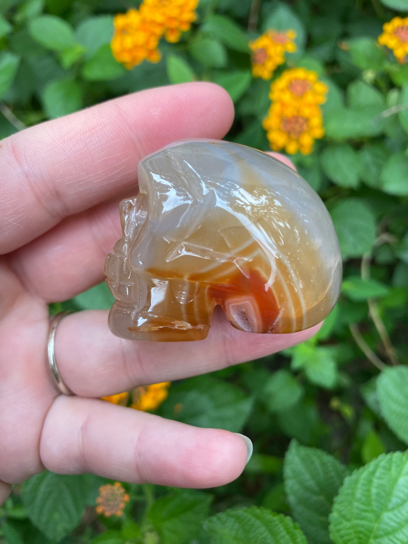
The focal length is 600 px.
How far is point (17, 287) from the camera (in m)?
0.159
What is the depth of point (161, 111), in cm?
14.9
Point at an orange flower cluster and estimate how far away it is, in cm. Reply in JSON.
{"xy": [295, 111], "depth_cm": 17.4}
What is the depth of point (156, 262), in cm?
13.4
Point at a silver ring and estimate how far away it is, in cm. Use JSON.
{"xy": [52, 354], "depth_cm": 15.5}
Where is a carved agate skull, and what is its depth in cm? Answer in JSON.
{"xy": [221, 246], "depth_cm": 13.2}
